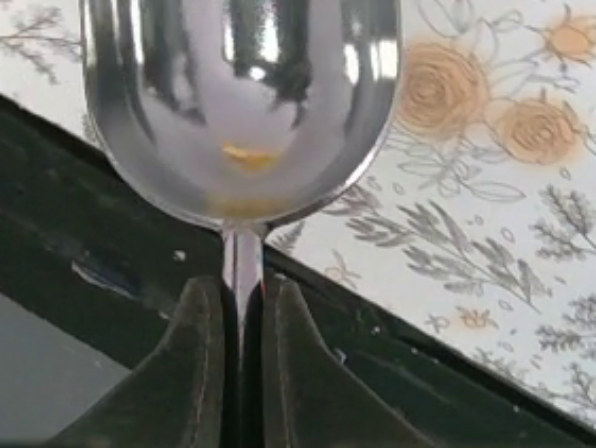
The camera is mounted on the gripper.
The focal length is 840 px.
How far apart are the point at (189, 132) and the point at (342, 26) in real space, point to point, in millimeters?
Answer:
26 millimeters
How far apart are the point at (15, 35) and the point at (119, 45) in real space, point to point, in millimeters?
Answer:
271 millimeters
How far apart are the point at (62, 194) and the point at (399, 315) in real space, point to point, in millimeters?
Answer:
175 millimeters
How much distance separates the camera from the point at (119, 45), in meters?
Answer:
0.118 meters
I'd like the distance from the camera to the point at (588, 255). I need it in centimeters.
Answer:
33.7 centimeters
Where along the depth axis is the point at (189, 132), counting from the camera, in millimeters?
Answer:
118 millimeters
